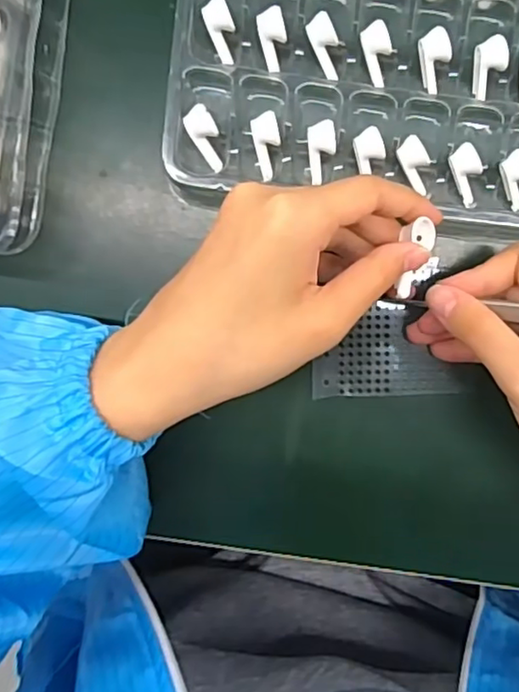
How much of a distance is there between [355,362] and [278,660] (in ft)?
0.708

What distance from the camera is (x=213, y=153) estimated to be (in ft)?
0.912

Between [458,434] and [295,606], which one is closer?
[458,434]

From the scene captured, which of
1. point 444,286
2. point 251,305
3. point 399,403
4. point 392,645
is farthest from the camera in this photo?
point 392,645

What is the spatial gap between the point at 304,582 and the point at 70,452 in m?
0.290

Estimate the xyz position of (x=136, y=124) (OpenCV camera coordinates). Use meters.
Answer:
(-0.058, -0.110, 0.300)

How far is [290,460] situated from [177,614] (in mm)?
180

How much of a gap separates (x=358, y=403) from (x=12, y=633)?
17.0 cm

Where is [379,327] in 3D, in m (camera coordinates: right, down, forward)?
(0.059, -0.010, 0.291)

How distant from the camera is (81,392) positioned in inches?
8.97

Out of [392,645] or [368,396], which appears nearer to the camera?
[368,396]

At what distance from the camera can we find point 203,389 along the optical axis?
22.1 cm

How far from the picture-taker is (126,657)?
1.060ft

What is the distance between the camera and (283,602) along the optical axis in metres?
0.449

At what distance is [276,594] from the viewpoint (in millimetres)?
453

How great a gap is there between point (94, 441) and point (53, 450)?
1.2 cm

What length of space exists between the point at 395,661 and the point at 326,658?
0.189 ft

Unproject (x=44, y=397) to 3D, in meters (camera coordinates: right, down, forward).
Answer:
(-0.071, 0.016, 0.228)

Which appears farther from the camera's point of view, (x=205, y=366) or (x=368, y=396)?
(x=368, y=396)

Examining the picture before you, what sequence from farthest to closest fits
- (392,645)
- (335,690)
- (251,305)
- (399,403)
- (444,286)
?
(392,645), (335,690), (399,403), (444,286), (251,305)

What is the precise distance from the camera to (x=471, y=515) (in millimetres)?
302

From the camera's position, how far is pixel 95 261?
0.311 metres

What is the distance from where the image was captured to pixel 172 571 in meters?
0.464
